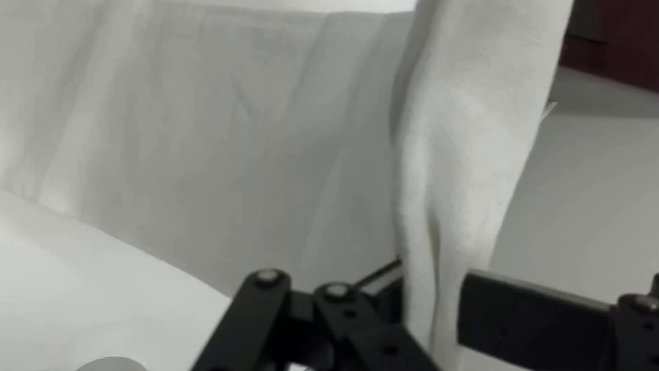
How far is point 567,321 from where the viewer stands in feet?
0.410

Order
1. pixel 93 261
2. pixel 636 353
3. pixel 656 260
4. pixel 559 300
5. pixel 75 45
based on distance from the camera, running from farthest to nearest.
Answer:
pixel 656 260
pixel 93 261
pixel 75 45
pixel 559 300
pixel 636 353

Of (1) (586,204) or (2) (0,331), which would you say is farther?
(1) (586,204)

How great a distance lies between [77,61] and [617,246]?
0.693 meters

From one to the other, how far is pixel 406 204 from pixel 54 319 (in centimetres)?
41.8

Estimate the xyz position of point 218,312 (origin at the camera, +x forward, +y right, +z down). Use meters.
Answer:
(0.523, -0.117, 0.133)

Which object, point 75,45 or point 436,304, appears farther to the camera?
point 75,45

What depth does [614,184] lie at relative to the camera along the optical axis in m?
0.746

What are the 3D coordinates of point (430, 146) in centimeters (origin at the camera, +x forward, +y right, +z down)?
(14.8, 3.0, -1.2)

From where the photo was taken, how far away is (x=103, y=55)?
350mm

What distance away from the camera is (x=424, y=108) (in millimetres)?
149

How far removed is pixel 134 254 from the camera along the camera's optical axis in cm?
45.4

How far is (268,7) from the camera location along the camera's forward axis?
414mm

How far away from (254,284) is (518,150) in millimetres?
89

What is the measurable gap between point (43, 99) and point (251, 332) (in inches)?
12.62

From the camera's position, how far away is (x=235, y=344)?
4.03 inches

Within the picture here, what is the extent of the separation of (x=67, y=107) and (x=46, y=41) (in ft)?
0.146

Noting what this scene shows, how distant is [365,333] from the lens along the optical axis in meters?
0.098

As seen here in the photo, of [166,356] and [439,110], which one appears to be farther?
[166,356]

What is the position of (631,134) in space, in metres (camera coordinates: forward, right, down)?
(0.792, 0.482, -0.081)

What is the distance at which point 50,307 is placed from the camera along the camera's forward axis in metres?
0.441

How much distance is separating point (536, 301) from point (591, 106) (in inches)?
33.30

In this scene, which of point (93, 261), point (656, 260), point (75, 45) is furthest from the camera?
point (656, 260)
